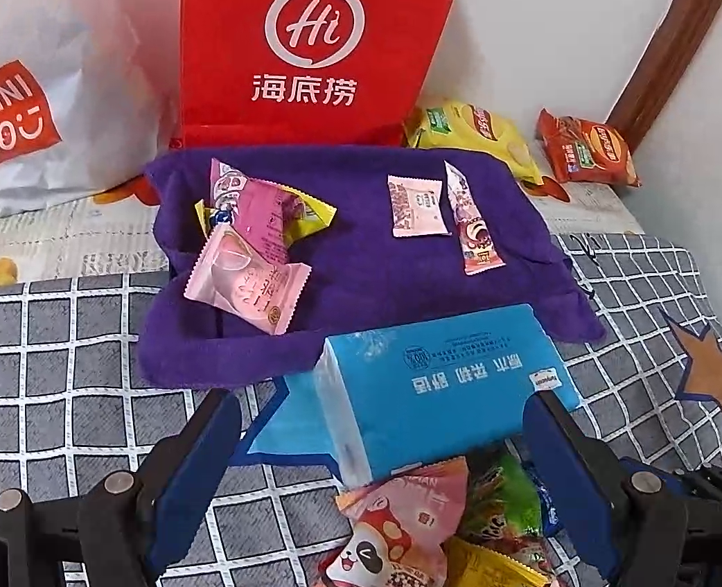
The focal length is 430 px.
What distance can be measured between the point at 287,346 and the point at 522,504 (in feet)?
0.574

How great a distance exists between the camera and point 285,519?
0.223 metres

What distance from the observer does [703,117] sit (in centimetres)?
47.7

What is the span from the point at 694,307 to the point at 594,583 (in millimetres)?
410

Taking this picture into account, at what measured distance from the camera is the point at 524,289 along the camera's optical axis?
0.374 metres

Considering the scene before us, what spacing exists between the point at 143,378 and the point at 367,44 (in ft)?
1.054

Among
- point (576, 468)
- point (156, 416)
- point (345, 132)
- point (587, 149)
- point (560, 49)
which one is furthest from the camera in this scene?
point (587, 149)

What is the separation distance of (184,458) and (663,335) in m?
0.487

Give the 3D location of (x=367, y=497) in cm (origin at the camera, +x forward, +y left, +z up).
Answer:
(19.8, -0.2, -10.3)

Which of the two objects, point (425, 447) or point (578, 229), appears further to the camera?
point (578, 229)

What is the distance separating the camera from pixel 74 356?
24.4 cm

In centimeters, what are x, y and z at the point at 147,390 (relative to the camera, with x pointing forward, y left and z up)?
(25.2, 14.2, -6.5)

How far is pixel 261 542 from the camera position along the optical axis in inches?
8.37

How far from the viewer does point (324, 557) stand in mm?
214

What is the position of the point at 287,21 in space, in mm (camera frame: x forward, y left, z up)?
(295, 63, 223)

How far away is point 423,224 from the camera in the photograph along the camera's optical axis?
0.382m

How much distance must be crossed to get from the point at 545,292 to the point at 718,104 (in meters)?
0.501

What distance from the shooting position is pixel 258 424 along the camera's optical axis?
0.257 m

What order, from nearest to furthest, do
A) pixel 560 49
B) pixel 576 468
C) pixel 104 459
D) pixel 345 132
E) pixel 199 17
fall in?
1. pixel 576 468
2. pixel 104 459
3. pixel 199 17
4. pixel 345 132
5. pixel 560 49

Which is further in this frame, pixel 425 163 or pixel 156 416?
pixel 425 163

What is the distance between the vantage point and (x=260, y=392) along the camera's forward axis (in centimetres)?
27.1

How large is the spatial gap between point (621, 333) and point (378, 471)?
0.311m

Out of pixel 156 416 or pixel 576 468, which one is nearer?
pixel 576 468
